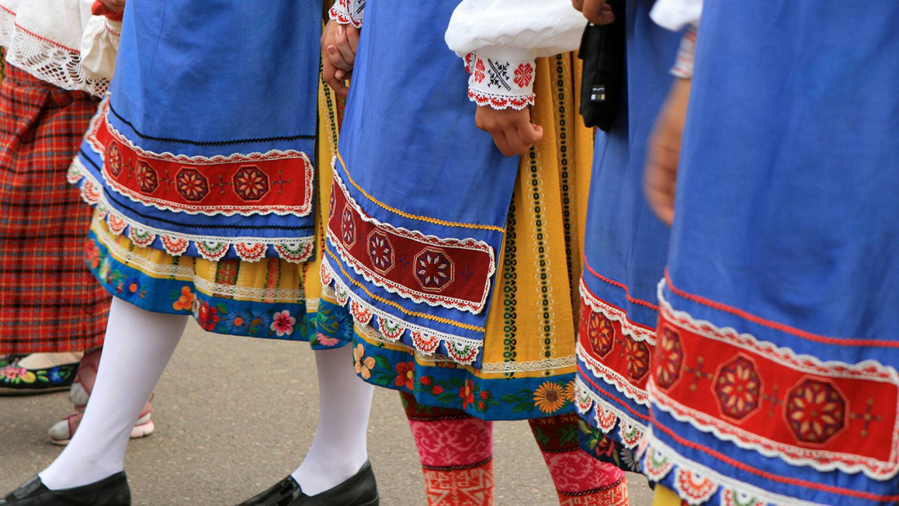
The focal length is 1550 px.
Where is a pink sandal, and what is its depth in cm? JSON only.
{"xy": [81, 403], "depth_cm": 305.0}
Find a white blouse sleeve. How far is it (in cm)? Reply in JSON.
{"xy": [100, 47], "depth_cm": 271.9}
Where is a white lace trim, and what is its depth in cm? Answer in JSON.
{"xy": [185, 240], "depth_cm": 254.2}
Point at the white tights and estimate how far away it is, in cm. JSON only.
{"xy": [139, 378], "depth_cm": 260.3}
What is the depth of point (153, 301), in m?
2.579
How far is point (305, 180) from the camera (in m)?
2.508
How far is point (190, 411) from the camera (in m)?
3.282
